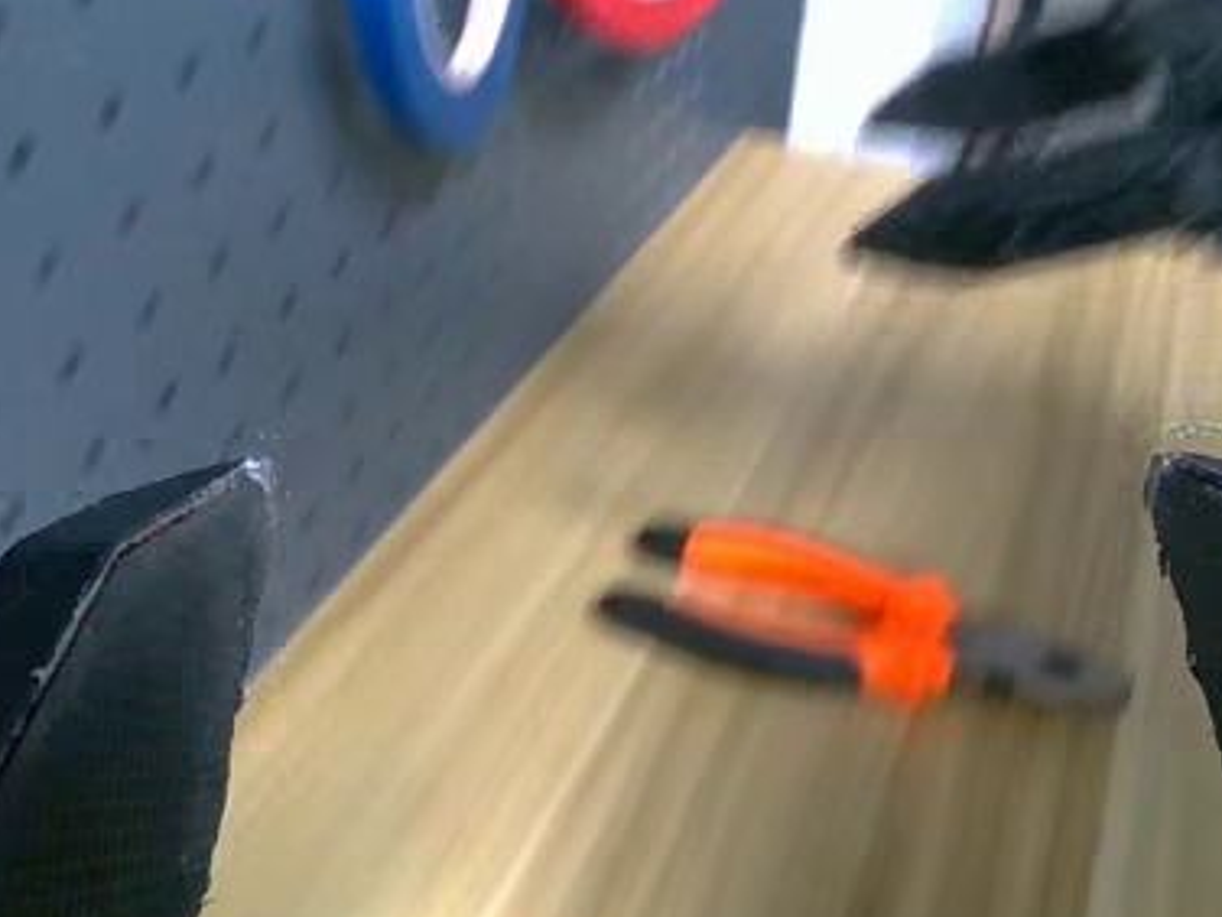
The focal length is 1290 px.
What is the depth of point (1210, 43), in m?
0.304
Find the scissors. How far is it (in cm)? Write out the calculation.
Location: (768, 599)
Edge pixels: (676, 575), (1123, 702)
Size in the image = √((1123 - 676)² + (702 - 575)²) = 465 px
True size ≈ 13.7 cm
Depth = focal length × true size / size in the image = 1290 × 13.7 / 465 = 38.0 cm
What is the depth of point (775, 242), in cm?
59.9
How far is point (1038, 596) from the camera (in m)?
0.416
